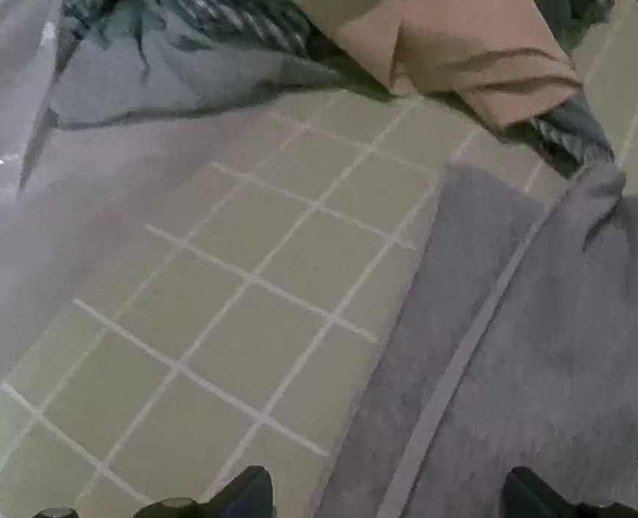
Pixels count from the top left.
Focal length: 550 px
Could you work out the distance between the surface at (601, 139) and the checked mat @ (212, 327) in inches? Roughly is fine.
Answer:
around 8 inches
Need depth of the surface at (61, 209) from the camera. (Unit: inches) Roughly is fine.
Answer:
around 10 inches
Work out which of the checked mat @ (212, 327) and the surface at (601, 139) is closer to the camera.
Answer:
the checked mat @ (212, 327)
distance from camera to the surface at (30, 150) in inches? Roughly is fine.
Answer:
around 11 inches
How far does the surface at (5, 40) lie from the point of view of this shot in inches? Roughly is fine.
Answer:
around 12 inches
